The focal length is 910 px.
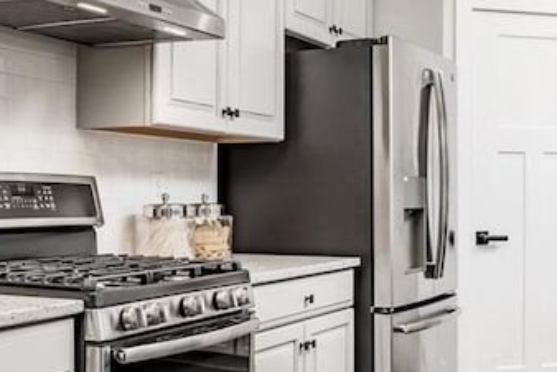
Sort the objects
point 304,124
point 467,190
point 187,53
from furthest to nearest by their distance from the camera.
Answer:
point 467,190, point 304,124, point 187,53

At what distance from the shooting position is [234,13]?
3.39 meters

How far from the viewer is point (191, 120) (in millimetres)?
3134

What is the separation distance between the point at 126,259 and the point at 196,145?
40.7 inches

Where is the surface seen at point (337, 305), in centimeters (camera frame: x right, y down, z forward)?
(22, 45, 346)

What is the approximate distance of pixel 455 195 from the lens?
4374 millimetres

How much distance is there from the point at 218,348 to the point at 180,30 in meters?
0.98

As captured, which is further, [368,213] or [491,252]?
[491,252]

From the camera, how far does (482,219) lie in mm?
4513

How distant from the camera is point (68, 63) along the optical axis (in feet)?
10.0

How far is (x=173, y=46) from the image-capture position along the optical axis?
305cm

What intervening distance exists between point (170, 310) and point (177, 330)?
0.22ft

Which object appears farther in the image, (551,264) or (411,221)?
(551,264)

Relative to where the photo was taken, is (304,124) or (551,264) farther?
(551,264)

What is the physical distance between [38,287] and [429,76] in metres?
2.27

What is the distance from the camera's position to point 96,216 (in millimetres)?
2988

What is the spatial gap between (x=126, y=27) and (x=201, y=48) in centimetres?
48

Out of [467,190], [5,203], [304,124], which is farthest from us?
[467,190]

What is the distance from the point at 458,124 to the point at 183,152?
59.5 inches

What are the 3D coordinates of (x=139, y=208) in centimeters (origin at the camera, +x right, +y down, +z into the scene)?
(-52, 8, 338)

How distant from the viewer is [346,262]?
351cm

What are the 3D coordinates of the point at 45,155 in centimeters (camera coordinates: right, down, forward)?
(-76, -10, 293)

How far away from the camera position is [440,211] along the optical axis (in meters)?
3.98
